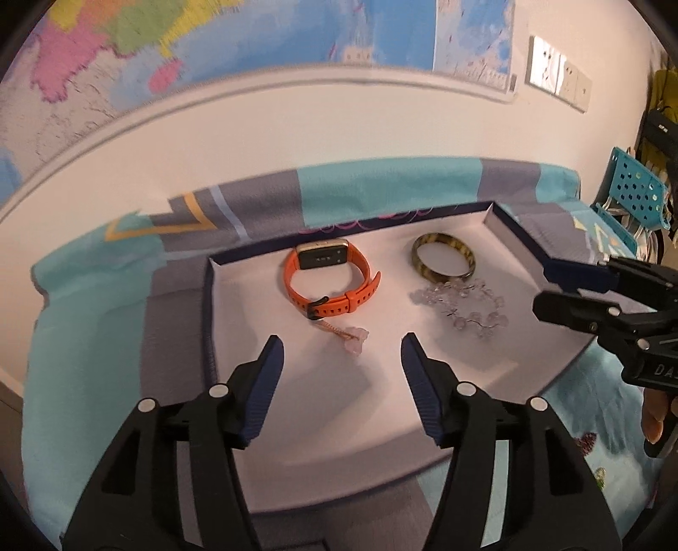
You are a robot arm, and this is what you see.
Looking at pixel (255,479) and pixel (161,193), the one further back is pixel (161,193).
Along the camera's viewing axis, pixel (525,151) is 32.6 centimetres out.
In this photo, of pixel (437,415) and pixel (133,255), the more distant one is pixel (133,255).
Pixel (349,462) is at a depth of 12.1 centimetres.
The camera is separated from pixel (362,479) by 11.3 centimetres.
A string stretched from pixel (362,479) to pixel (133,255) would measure 31.6 centimetres.
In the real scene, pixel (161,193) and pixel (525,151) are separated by 53.4 centimetres, point to point.
